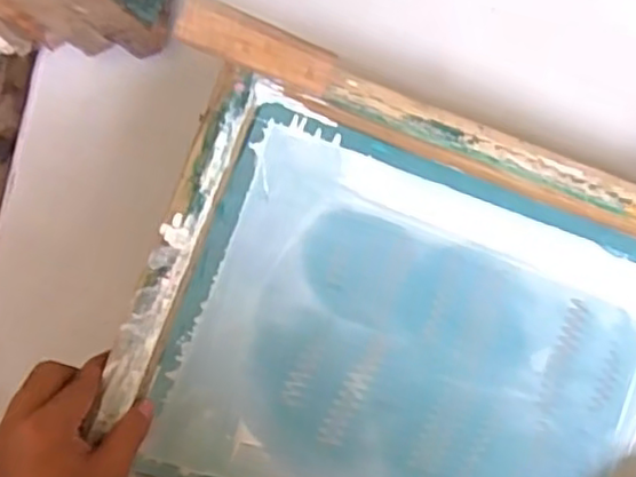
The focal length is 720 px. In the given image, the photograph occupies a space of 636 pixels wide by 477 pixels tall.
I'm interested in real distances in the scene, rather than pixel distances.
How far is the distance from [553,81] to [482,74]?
7.3 cm

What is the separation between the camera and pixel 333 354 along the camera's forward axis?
557 mm

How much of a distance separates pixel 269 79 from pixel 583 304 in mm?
296

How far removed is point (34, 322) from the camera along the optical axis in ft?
2.236

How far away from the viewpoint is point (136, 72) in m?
0.751

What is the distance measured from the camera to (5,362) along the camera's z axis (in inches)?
26.20

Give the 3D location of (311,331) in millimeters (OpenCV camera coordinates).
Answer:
(-3, 74, 560)

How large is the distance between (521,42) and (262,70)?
34.6cm

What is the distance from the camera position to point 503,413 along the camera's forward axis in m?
0.543

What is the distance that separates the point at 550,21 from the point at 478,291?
362 mm

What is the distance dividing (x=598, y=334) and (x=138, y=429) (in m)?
0.360

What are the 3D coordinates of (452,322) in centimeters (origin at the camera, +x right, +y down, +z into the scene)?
(10.8, 6.7, 55.5)

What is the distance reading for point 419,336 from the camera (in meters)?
0.556

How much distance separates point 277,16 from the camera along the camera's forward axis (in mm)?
774

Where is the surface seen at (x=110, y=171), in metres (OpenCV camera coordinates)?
(-0.191, -0.058, 0.730)

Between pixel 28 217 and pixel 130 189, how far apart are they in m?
0.097

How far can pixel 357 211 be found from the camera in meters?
0.573

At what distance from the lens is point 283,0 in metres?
0.779
